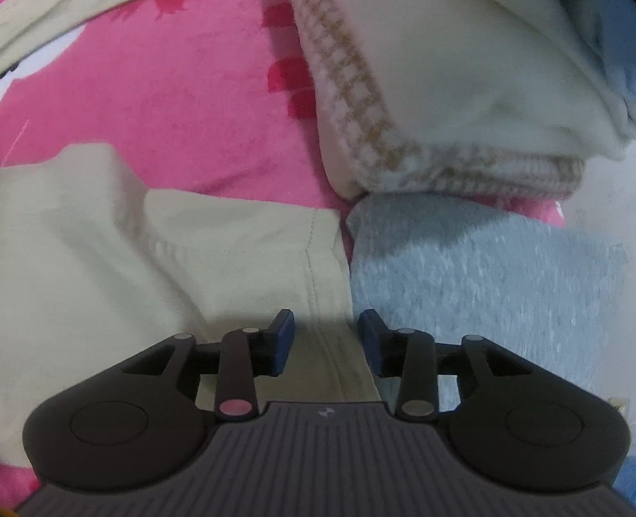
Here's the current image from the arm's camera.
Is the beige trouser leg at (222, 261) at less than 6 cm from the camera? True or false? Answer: False.
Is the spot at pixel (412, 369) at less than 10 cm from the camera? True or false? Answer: True.
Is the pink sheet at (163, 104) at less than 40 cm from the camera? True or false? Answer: True.
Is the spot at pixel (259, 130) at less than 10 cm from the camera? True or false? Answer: False.
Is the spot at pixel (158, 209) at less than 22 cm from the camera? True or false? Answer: True.
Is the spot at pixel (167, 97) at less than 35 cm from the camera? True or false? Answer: True.
